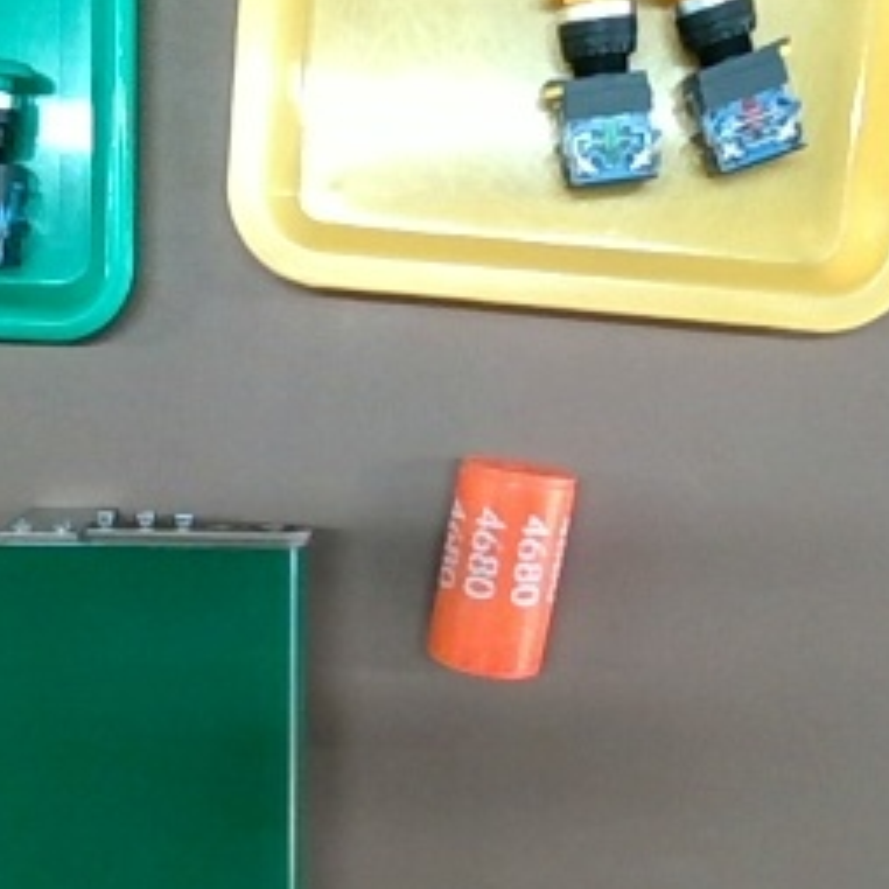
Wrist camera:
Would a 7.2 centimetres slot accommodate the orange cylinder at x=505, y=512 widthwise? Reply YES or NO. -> YES.
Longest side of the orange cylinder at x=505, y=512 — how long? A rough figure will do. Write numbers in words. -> Eight centimetres.
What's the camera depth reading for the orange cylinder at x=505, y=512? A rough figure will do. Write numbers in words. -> Fifty-two centimetres.
